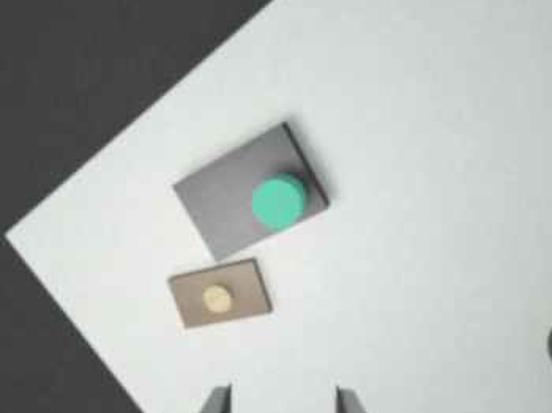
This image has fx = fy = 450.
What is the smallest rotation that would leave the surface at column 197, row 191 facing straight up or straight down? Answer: 0°
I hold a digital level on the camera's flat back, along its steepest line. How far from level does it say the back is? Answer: 21°
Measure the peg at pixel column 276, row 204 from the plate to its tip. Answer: 3cm
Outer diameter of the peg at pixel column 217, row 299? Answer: 3cm
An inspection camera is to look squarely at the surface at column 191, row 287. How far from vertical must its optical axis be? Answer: 0°
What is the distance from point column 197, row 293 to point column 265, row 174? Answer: 17cm
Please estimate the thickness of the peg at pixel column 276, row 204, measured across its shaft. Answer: 5cm
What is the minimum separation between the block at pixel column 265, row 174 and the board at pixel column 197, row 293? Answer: 1cm
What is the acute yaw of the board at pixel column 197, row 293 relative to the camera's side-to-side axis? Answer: 18°
